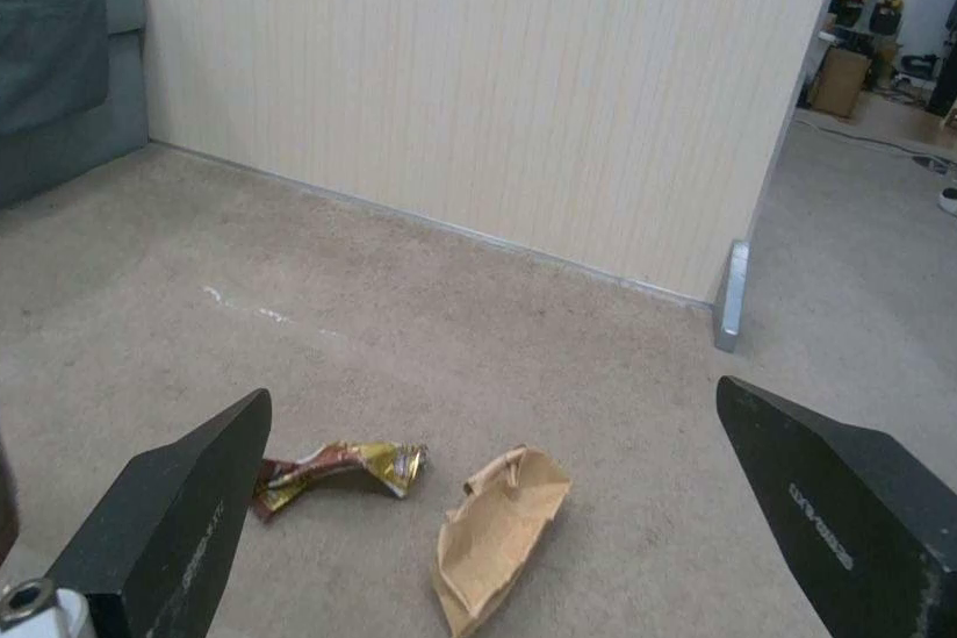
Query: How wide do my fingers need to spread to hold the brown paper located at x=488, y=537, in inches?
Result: 3.5 in
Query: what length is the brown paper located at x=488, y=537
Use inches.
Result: 7.2 in
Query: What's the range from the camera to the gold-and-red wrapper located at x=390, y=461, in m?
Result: 0.619 m
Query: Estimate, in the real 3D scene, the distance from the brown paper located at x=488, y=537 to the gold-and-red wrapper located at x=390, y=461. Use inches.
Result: 4.9 in
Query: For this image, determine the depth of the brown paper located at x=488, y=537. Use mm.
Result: 572 mm
